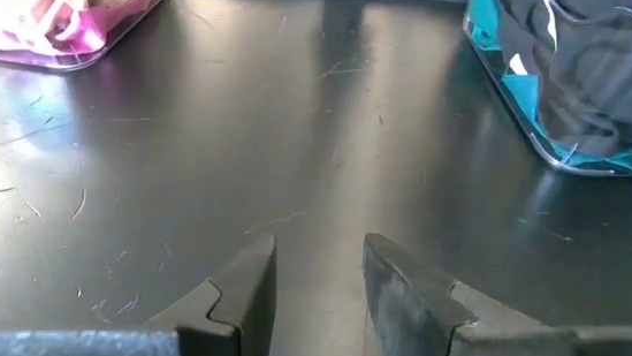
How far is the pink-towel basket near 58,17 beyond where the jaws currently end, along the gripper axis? 26.4 cm.
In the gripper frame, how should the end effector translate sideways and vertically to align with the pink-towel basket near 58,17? Left: 21.9 cm, then up: 8.5 cm.
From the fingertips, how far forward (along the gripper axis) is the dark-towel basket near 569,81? 14.7 cm.
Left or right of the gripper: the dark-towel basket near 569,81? Right.
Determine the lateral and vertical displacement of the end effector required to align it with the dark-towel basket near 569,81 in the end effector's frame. Right: 16.6 cm, then up: 3.9 cm.
